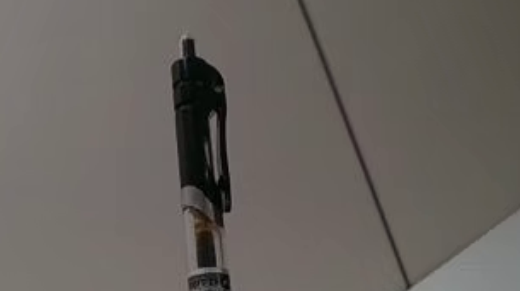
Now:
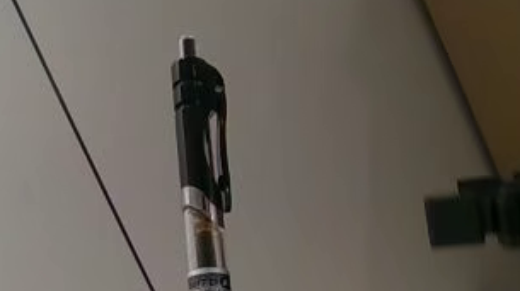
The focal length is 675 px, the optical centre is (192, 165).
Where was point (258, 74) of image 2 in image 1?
out of view
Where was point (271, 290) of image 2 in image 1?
[444, 59]
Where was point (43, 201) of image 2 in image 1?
out of view
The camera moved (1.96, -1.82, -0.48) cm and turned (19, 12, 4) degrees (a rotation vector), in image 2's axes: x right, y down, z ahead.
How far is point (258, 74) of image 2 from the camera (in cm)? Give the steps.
Same point in image 1: out of view, so can't triangulate
Depth by eye ≈ 71.2 cm
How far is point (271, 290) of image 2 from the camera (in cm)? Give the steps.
Same point in image 1: (444, 59)
Lens distortion: small
Without the rotation = (444, 59) rotated by (-19, -12, -4) degrees = (292, 273)
Parallax in x = 292 - 271 = 21 px
Pixels from centre = 292 - 192 = 100 px
Depth = (focal length × move right - pixels from centre × move ahead) / parallax = (675 × 1.96 - 100 × (-0.48)) / 21 = (1323 - (-48)) / 21 = 1371 / 21 = 65.3 cm
